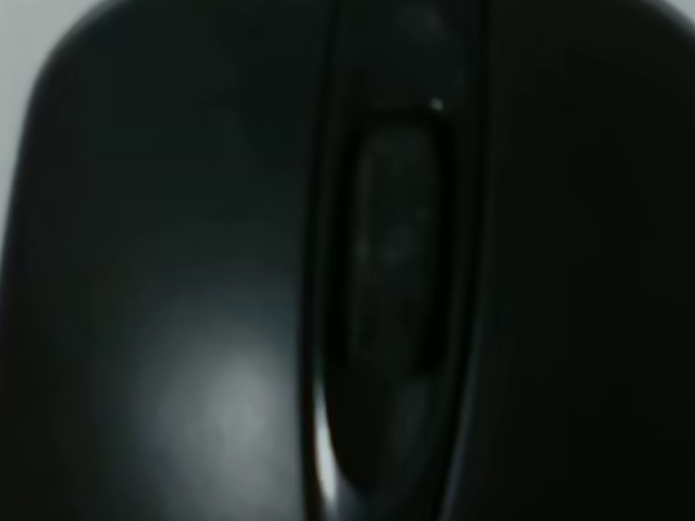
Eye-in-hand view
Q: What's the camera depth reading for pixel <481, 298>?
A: 9.2 cm
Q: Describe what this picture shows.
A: It is a blurry close-up of a black computer mouse with its scroll wheel in the middle, against a pale background.
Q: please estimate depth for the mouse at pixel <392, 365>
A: 9.1 cm
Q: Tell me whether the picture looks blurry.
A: Yes, the picture looks blurry.
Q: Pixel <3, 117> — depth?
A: 13.6 cm
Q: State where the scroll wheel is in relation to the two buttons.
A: The scroll wheel is between the left and right buttons.
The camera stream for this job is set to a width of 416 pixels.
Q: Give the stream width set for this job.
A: 416 pixels
